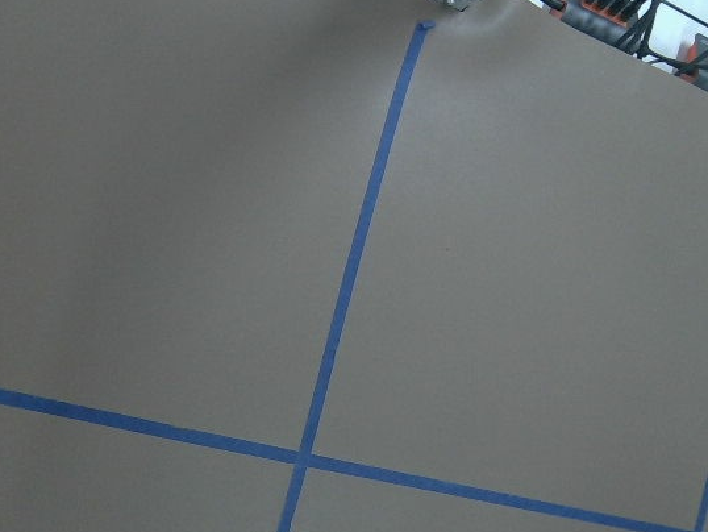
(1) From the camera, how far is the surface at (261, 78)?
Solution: Looks like 44.6 cm.
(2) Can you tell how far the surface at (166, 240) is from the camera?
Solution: 42.7 cm or so.
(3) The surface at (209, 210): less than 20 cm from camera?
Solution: No
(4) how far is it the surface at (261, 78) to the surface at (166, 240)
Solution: Roughly 13.7 cm.
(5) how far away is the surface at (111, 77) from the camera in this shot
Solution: About 41.4 cm.
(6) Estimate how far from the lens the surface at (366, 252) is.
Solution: Around 47.4 cm.
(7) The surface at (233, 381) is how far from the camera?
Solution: The camera is 44.3 cm from the surface at (233, 381).
